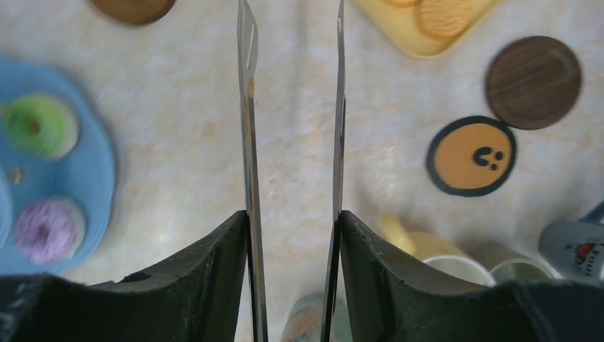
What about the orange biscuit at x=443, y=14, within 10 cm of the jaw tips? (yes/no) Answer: No
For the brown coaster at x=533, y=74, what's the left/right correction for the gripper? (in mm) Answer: Right by 231 mm
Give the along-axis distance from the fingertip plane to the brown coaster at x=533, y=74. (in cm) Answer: 18.5 cm
